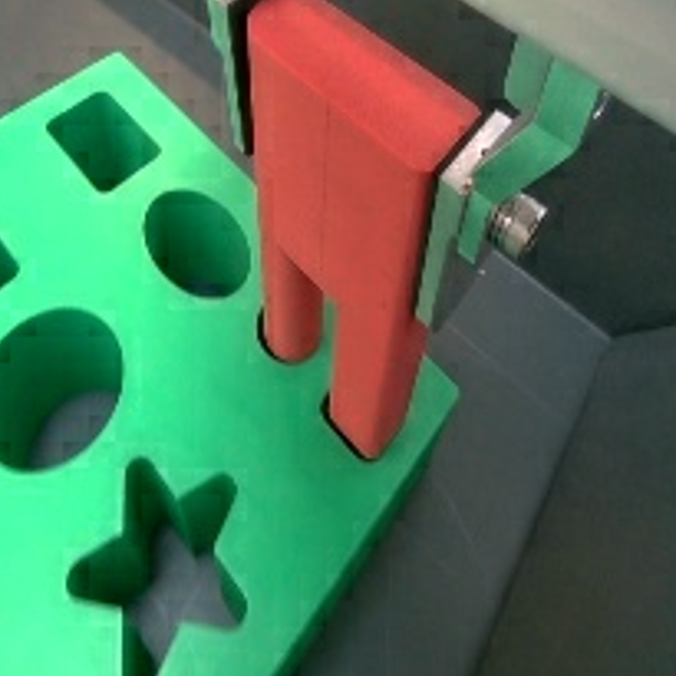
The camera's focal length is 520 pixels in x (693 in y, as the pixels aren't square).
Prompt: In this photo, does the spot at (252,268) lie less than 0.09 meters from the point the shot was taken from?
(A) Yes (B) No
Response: B

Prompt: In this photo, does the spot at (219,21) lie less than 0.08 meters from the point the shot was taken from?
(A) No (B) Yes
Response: A

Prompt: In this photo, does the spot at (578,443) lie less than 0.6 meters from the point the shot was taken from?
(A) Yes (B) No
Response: A

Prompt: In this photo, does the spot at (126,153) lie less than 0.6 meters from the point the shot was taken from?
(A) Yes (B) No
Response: A

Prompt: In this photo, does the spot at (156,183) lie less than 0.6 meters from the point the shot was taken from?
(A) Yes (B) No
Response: A

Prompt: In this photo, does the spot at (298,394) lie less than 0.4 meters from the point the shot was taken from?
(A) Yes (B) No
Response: A

